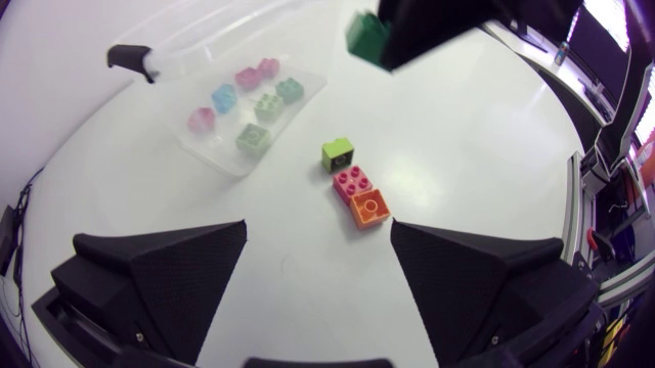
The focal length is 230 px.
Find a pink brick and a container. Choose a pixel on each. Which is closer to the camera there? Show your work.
Pink brick: pixel (351, 183), depth ≈ 24.0 cm
Container: pixel (201, 65), depth ≈ 11.7 cm
Comparison: 11.7 < 24.0
Answer: container
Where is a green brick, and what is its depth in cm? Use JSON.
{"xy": [253, 139], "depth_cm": 25.0}
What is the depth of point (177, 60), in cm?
10.7
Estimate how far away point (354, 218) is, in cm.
23.6
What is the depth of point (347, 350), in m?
0.165
